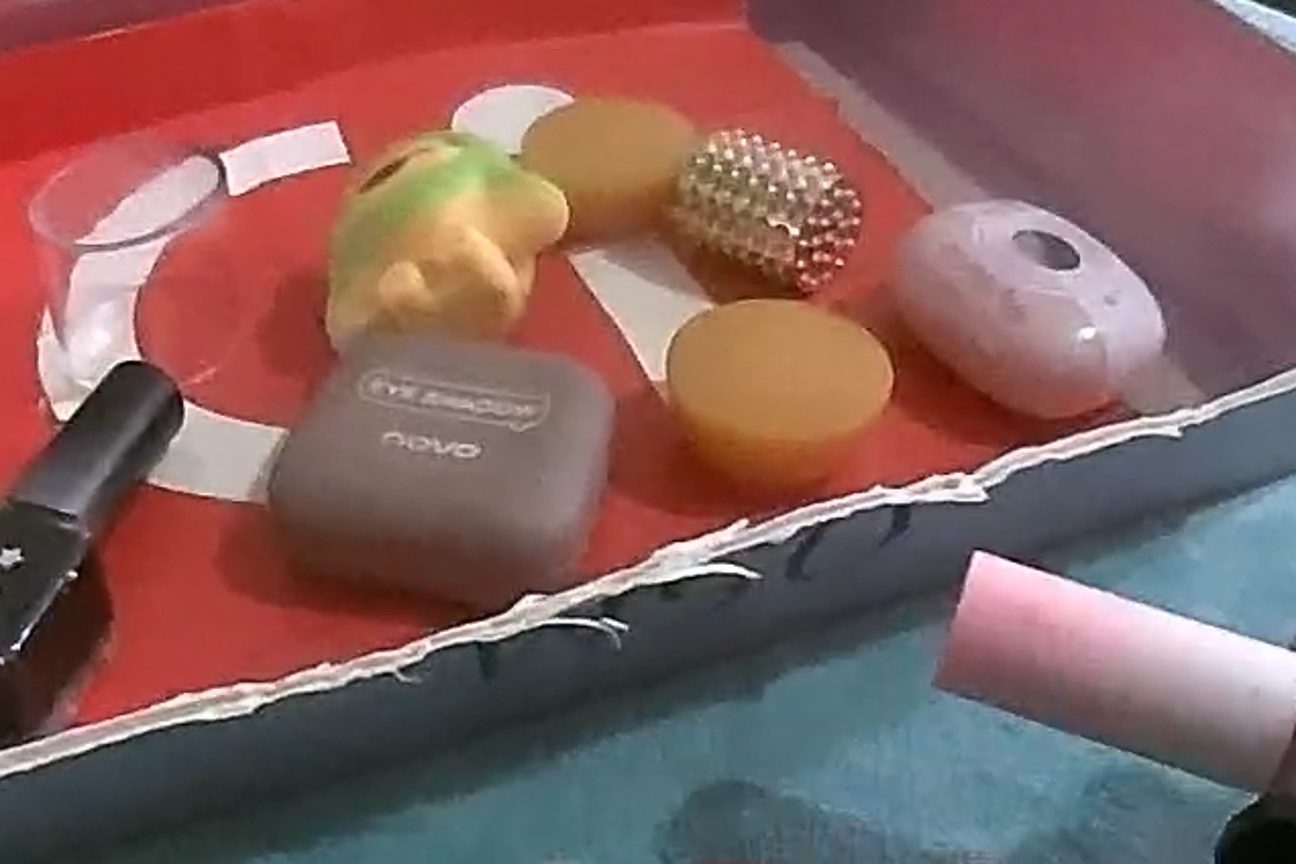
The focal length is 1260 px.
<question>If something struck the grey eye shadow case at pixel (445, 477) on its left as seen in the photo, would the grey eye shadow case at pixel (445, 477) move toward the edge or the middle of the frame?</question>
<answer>the middle</answer>
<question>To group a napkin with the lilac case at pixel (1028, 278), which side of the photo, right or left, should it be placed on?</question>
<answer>right</answer>
